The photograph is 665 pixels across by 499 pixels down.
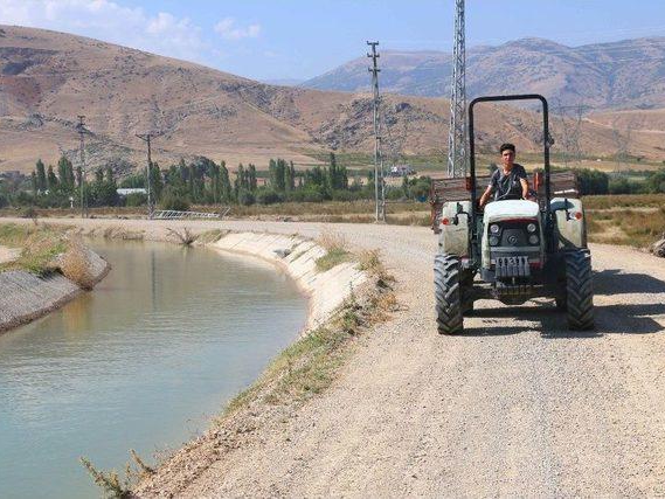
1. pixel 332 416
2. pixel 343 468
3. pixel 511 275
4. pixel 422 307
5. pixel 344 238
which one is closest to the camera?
pixel 343 468

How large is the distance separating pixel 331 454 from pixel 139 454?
493 cm

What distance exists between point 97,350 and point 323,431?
14.3 meters

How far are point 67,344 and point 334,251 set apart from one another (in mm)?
12695

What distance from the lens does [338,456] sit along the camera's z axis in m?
9.56

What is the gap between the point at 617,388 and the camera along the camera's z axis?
11314 mm

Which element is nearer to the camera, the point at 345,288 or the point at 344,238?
the point at 345,288

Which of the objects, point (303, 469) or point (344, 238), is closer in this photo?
point (303, 469)

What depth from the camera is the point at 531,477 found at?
8540 mm

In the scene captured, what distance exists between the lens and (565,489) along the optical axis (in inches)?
325

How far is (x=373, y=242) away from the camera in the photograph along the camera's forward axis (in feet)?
127

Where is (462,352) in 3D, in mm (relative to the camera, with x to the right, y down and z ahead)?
(1668, 1323, 13837)

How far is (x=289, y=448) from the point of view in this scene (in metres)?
10.0

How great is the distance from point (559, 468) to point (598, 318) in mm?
7695

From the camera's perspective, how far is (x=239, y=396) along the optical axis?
48.6 feet

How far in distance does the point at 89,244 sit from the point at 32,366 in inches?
1632

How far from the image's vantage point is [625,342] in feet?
45.4

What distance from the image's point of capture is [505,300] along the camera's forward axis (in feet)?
48.3

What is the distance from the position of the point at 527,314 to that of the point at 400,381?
5078 mm

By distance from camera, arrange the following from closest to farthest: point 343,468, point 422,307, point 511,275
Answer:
point 343,468
point 511,275
point 422,307

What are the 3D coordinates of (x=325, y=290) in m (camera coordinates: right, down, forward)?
(-0.20, 1.17, 30.73)

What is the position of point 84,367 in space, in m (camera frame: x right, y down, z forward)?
(-4.95, 2.36, 21.50)

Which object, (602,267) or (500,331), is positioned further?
(602,267)
